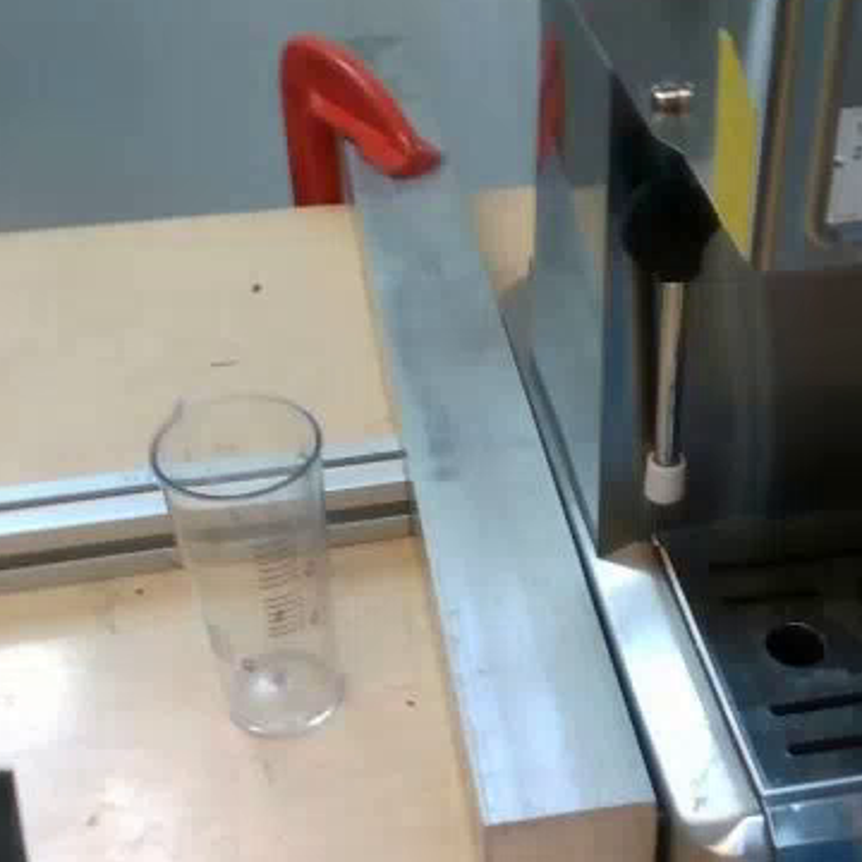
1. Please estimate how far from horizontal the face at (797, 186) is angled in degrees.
approx. 89°
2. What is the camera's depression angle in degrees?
approx. 38°
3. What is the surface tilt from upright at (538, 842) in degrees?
approx. 2°
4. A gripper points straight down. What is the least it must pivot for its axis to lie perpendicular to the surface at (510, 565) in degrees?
approx. 1°
